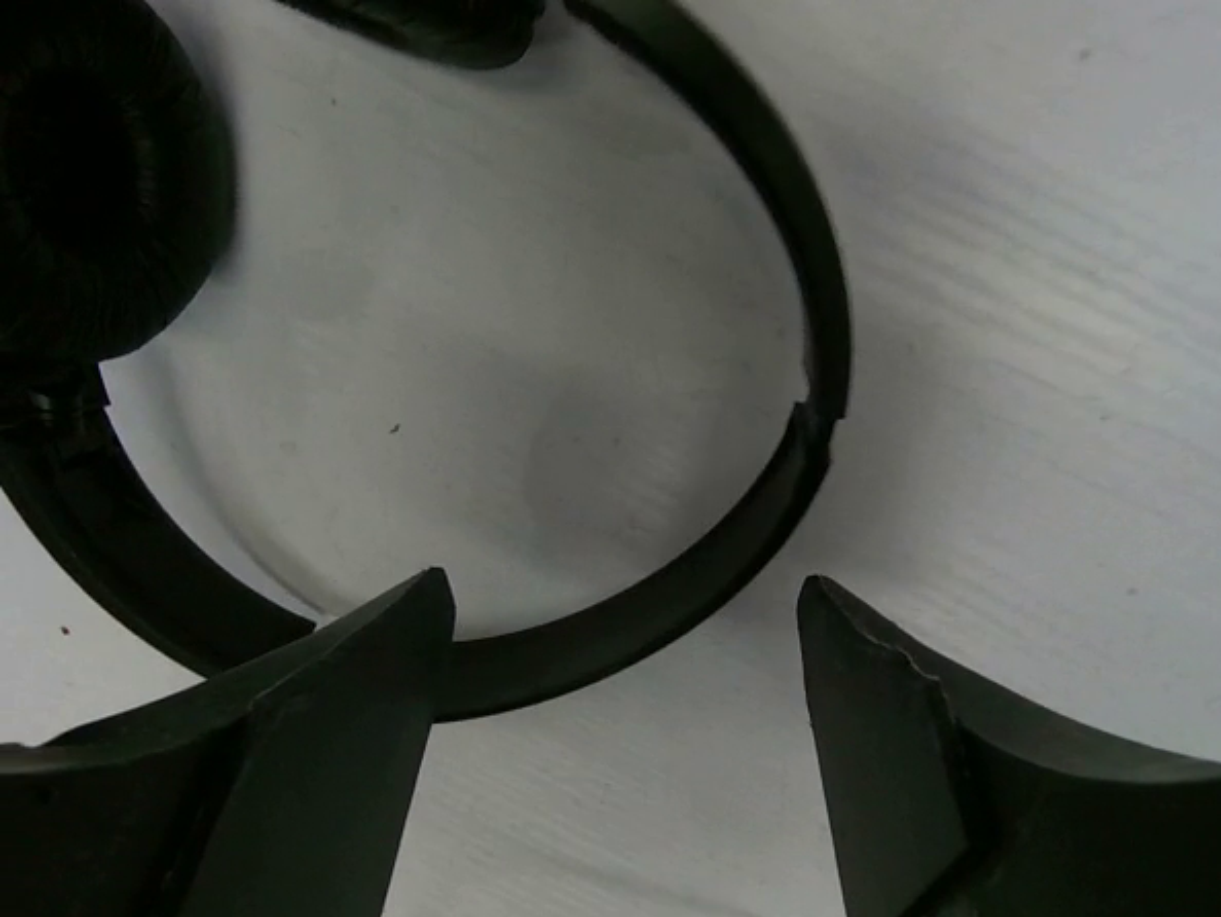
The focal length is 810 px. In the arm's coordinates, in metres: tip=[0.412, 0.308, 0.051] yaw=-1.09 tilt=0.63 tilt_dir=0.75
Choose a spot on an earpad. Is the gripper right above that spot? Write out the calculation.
Earpad: pixel (116, 155)
Where the gripper would land: (656, 545)
Error right in the picture ≈ -0.093 m
Error up in the picture ≈ 0.079 m
Picture right, in the arm's axes = (cos(yaw), sin(yaw)) = (cos(-1.09), sin(-1.09)) = (0.462, -0.887)
Picture up, in the arm's axes = (-sin(yaw), cos(yaw)) = (0.887, 0.462)
Move = error right × picture right + error up × picture up = -0.093 × (0.462, -0.887) + 0.079 × (0.887, 0.462) = (0.027, 0.119) m
Goal = tip + move = (0.412, 0.308) + (0.027, 0.119) = (0.439, 0.427) m
Length of the move = √(0.027² + 0.119²) = 0.122 m
Lined up (within 0.02 m)? 0.122 ≥ 0.02, so no
